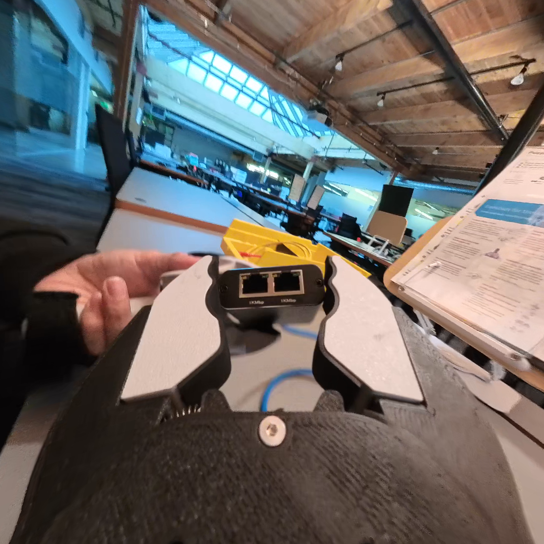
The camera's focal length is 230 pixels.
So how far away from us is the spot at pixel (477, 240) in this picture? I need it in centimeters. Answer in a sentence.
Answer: The range from the camera to the spot at pixel (477, 240) is 45.6 centimeters.
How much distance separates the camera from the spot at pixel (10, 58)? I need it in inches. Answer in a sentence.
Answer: The distance from the camera to the spot at pixel (10, 58) is 133.9 inches.
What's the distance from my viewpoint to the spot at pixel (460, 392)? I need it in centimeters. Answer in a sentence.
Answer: In this image, the depth of the spot at pixel (460, 392) is roughly 6.1 centimeters.
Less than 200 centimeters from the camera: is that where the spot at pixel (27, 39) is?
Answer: No.
